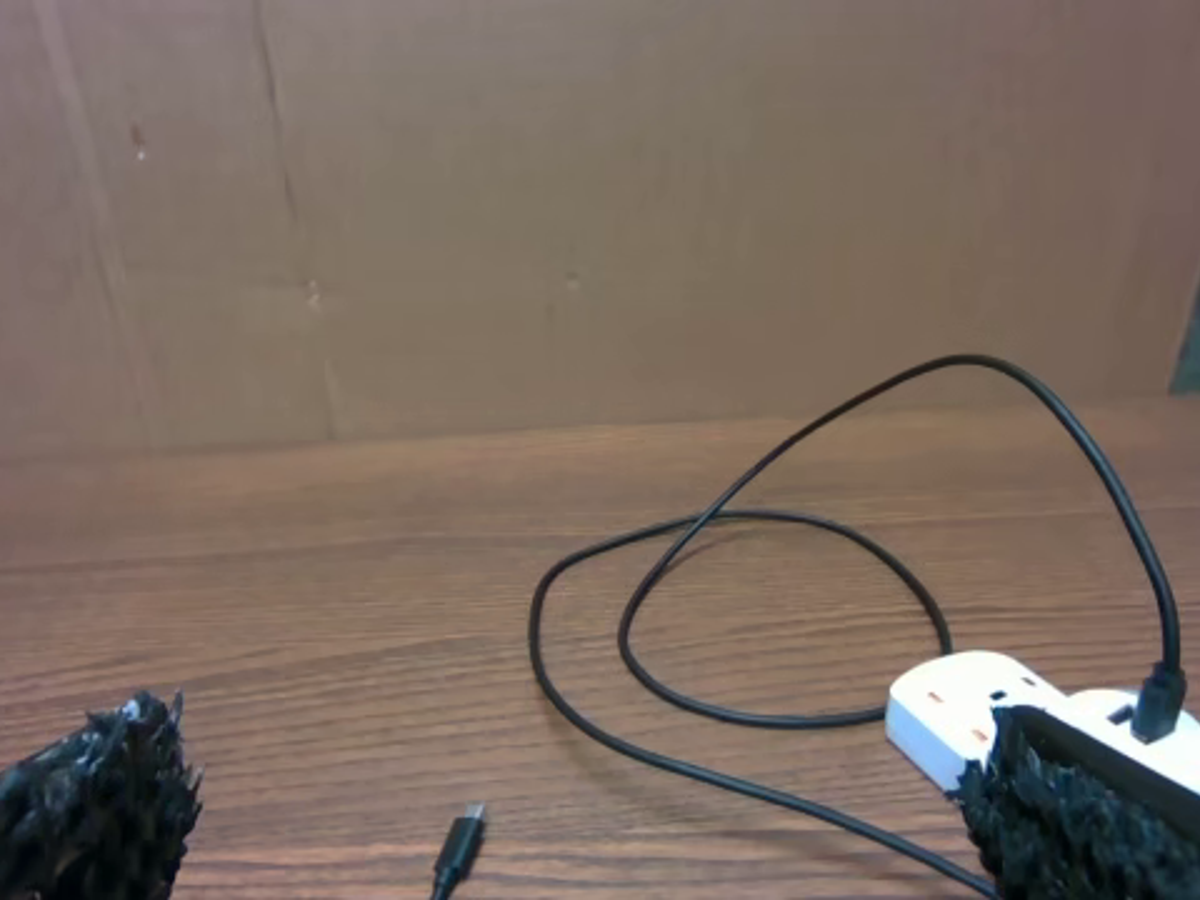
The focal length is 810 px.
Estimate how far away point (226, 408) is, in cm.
63.9
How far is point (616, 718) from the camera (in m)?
0.36
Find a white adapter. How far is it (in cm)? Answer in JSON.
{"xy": [946, 696], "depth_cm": 32.5}
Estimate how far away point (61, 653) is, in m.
0.42
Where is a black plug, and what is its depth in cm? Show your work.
Location: (1163, 688)
Opposite edges: (1148, 740), (1170, 669)
Size in pixels = sqrt((1170 - 1148)^2 + (740 - 669)^2) = 74 px
Real size ≈ 2.4 cm
Depth = focal length * real size / size in pixels = 810 * 2.4 / 74 = 26.3 cm
